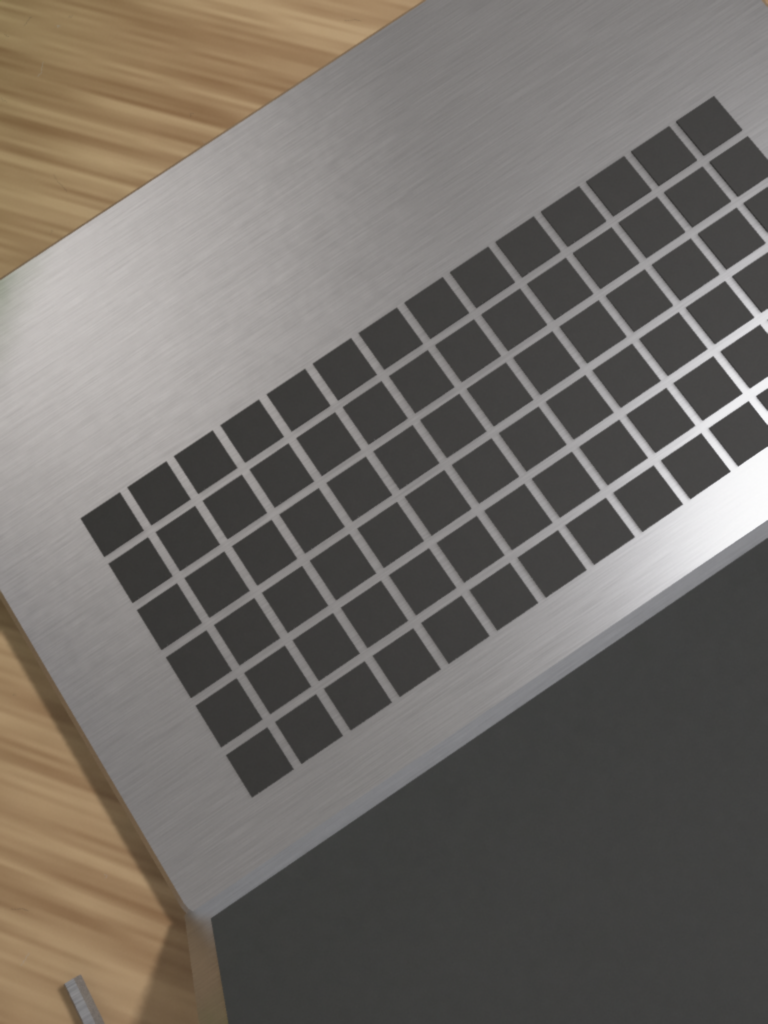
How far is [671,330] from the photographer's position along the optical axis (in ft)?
1.357

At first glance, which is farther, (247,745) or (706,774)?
(247,745)

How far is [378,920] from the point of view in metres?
0.337

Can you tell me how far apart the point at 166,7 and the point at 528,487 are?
0.236 meters

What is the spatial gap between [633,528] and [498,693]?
0.069 metres

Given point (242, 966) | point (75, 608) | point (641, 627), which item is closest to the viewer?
point (242, 966)

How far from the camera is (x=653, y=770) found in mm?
327

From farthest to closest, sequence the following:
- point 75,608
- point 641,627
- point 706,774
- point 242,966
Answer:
1. point 75,608
2. point 641,627
3. point 242,966
4. point 706,774

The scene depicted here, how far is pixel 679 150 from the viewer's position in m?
0.427

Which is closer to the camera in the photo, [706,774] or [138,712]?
[706,774]

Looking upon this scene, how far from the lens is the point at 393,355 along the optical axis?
0.422 meters

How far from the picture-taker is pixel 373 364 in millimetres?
423

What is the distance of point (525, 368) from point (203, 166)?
0.139 m

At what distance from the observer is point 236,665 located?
40.5 centimetres

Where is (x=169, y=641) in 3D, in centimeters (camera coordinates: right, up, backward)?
(-7.1, -4.3, -40.8)

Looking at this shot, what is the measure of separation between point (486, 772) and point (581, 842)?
0.170ft

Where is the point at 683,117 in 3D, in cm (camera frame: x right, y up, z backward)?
(10.4, 13.7, -42.9)

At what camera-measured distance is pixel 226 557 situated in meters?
0.412

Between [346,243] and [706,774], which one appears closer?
[706,774]

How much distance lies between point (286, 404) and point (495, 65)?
0.144 meters

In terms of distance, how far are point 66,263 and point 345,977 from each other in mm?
263

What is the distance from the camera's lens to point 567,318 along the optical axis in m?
0.419

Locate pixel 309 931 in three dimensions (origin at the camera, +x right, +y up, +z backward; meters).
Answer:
(-0.021, -0.119, -0.350)
